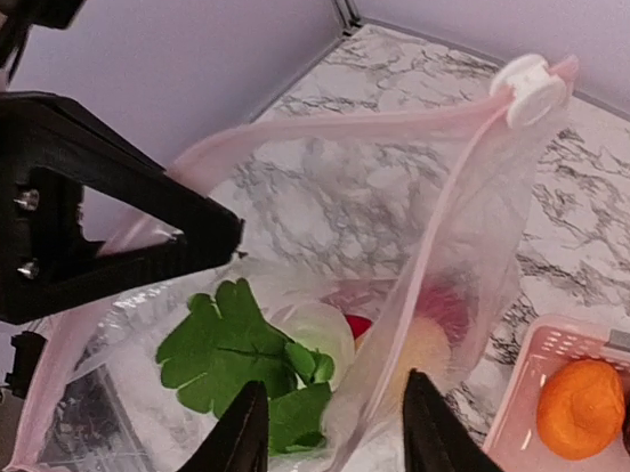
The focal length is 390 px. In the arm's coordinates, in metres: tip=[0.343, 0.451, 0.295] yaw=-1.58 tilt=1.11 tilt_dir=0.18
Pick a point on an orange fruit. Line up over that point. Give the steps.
Orange fruit: pixel (581, 407)
Going straight down, the gripper lands at: (435, 424)
Offset right in the image ≈ 0.120 m
Offset up in the image ≈ -0.010 m, ignoring height (the point only appears above the landing spot because of the viewpoint)
Image right, in the arm's axes = (cos(yaw), sin(yaw)) = (cos(-1.58), sin(-1.58)) = (-0.009, -1.000)
Image up, in the arm's axes = (-sin(yaw), cos(yaw)) = (1.000, -0.009)
Move = offset right · image right + offset up · image up = 0.120 · (-0.009, -1.000) + (-0.010) · (1.000, -0.009) = (-0.011, -0.120) m
Goal = tip + move = (0.343, 0.451) + (-0.011, -0.120) = (0.332, 0.331) m
Length of the move = √((-0.011)² + (-0.120)²) = 0.121 m
Lined up before the move (within 0.02 m)? 0.121 ≥ 0.02, so no
